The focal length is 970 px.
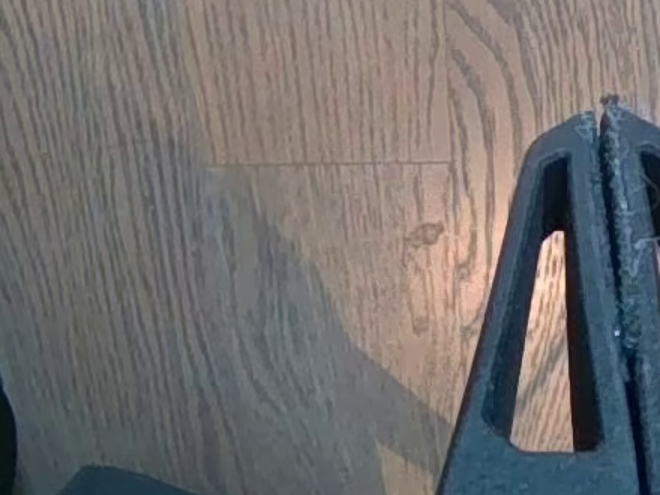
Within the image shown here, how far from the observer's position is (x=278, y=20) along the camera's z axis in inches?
17.91

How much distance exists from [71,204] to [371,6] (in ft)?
0.623

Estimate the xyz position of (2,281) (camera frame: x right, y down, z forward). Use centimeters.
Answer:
(-16.8, 1.7, 55.5)

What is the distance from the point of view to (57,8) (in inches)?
18.73

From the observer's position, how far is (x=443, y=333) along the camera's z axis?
51.5cm

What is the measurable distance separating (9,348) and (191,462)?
0.117 metres

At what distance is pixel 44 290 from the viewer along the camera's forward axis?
552mm

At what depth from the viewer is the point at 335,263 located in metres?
0.508

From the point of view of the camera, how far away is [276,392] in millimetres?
553

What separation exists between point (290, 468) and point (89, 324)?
0.449 ft

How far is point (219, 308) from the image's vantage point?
535mm

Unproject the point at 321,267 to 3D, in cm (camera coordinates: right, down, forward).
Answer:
(-0.2, 1.0, 51.1)

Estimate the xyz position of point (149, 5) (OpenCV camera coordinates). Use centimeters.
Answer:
(-8.1, -11.2, 46.5)

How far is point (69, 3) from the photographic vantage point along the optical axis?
0.474m

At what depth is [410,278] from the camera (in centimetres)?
50.2

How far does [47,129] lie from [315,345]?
0.172 m

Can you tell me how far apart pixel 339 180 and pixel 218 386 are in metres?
0.146
